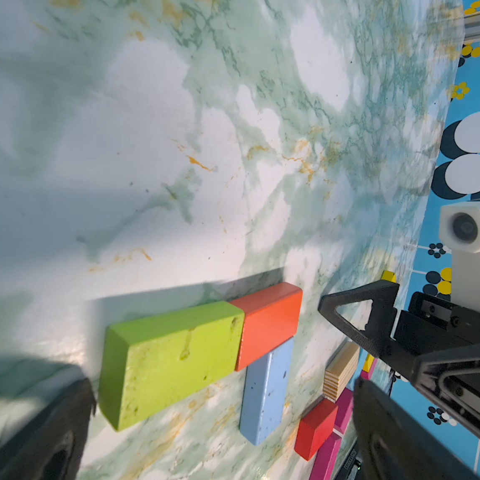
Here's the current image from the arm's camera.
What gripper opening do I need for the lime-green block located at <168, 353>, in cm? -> approximately 3.5 cm
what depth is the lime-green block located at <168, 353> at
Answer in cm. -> approximately 10.2 cm
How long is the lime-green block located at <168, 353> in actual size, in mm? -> approximately 64 mm
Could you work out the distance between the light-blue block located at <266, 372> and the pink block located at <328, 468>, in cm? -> approximately 25.2 cm
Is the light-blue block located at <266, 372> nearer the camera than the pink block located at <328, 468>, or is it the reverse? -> the light-blue block
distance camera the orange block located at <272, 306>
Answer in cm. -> approximately 15.1 cm
